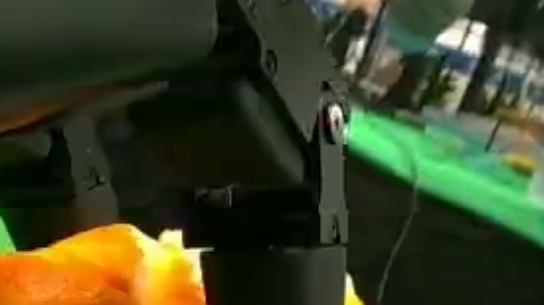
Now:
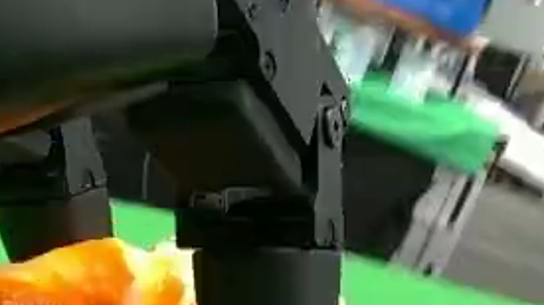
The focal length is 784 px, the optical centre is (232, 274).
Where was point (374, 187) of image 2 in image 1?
out of view
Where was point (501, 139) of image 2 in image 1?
out of view
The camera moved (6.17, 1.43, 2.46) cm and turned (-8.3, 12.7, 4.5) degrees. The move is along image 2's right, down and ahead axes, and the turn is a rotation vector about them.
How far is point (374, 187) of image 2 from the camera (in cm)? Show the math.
In image 1: out of view, so can't triangulate
Depth: about 98.9 cm
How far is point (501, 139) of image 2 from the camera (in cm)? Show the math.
In image 1: out of view, so can't triangulate
Depth: about 99.2 cm
